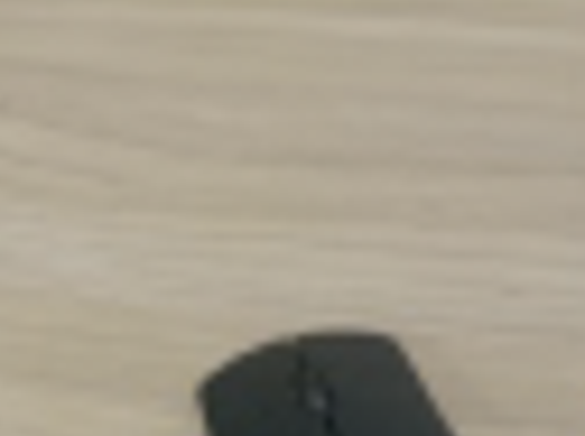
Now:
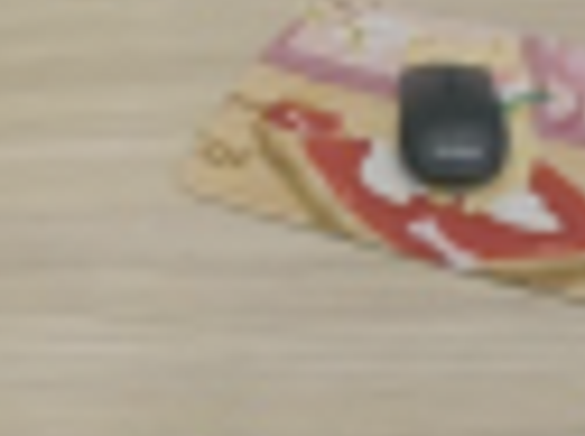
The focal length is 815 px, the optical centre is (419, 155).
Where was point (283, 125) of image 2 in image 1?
out of view
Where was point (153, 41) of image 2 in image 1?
out of view
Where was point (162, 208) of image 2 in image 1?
out of view
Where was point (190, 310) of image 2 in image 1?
out of view
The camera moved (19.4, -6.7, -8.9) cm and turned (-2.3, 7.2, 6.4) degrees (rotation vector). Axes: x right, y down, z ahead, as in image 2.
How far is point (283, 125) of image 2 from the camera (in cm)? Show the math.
In image 1: out of view, so can't triangulate
Depth by eye ≈ 46.9 cm
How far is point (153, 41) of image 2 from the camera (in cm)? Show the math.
In image 1: out of view, so can't triangulate
Depth by eye ≈ 53.3 cm
